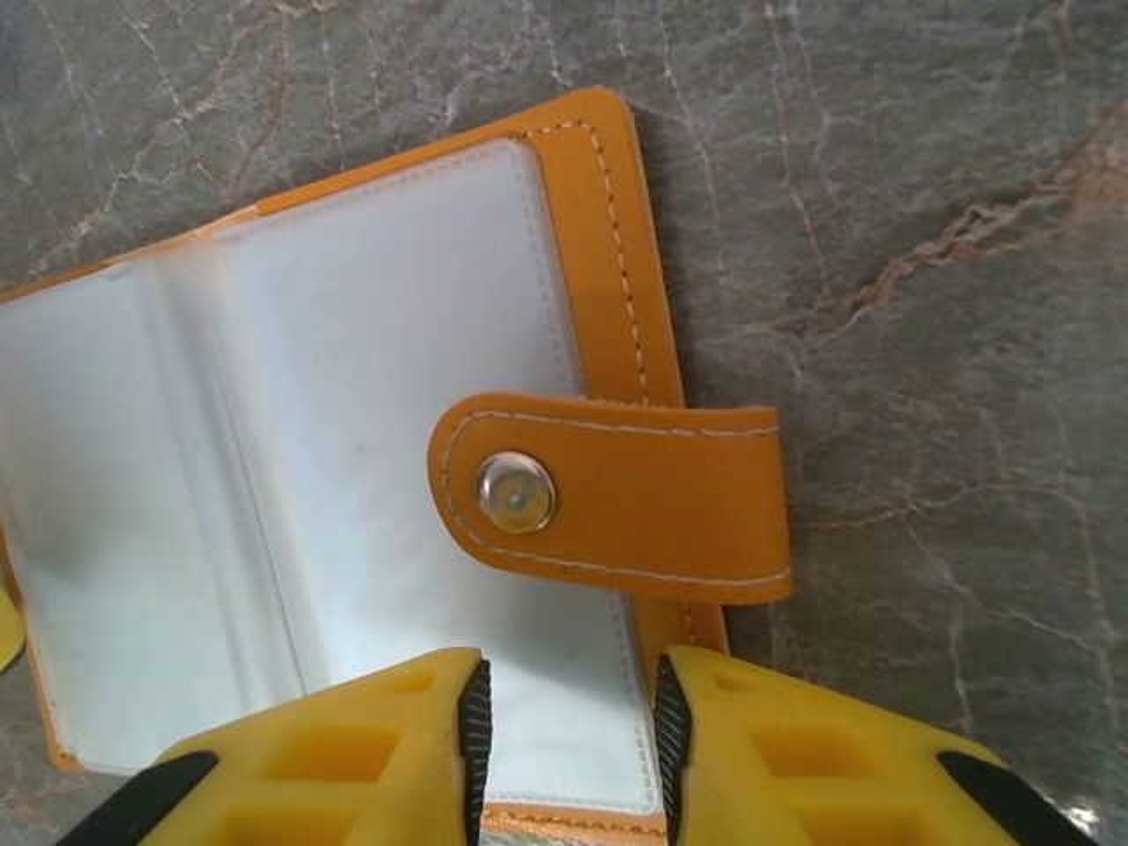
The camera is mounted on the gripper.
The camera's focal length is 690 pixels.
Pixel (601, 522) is 1.7 centimetres above the counter.
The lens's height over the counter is 8.6 centimetres.
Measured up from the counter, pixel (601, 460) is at 1.8 centimetres.
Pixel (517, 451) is 1.9 centimetres above the counter.
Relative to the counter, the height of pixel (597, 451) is 1.8 centimetres.
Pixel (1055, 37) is 0.0 centimetres above the counter.
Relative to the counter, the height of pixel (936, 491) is 0.0 centimetres.
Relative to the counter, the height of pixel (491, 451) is 1.9 centimetres.
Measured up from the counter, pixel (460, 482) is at 1.9 centimetres.
